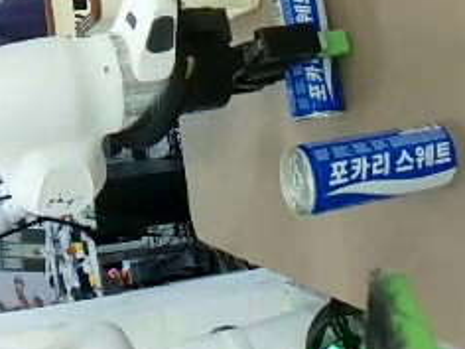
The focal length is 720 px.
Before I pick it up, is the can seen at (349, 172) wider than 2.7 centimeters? yes
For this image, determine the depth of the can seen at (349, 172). Maybe 50 centimeters.
